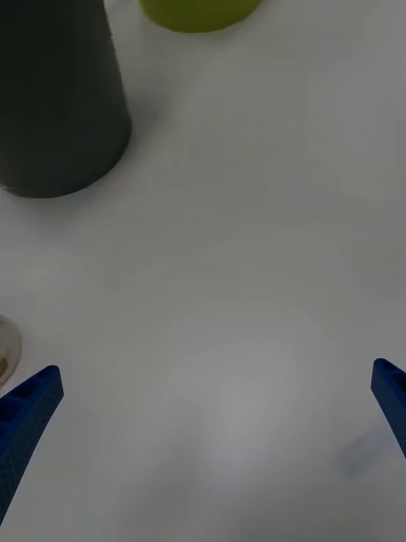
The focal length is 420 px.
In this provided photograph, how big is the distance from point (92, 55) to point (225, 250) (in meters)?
0.18

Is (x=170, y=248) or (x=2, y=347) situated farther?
(x=170, y=248)

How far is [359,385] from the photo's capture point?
30.3 centimetres

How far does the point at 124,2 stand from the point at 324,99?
0.983 ft

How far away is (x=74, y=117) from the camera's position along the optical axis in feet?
1.09

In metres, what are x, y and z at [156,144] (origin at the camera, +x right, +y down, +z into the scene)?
(-0.047, -0.128, 0.418)

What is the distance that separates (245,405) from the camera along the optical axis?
1.011ft

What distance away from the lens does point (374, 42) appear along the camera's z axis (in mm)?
437

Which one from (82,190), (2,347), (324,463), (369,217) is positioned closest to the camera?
(324,463)

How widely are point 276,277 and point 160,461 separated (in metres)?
0.17

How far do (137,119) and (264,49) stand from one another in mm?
166

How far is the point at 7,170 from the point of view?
1.205 ft

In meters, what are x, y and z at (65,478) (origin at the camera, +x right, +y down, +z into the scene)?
(-0.098, 0.148, 0.305)

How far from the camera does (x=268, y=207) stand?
0.37 m

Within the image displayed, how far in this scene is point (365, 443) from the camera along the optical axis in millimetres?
288

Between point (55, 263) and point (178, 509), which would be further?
point (55, 263)

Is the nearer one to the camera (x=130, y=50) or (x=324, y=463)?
(x=324, y=463)

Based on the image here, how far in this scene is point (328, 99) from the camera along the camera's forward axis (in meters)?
0.41

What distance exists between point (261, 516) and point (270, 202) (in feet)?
0.81

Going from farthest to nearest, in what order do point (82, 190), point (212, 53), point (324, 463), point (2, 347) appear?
point (212, 53)
point (82, 190)
point (2, 347)
point (324, 463)

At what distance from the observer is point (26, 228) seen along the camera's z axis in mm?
396

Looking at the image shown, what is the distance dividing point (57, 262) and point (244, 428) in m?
0.21

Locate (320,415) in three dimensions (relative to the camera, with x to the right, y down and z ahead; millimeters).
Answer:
(85, 104, 298)
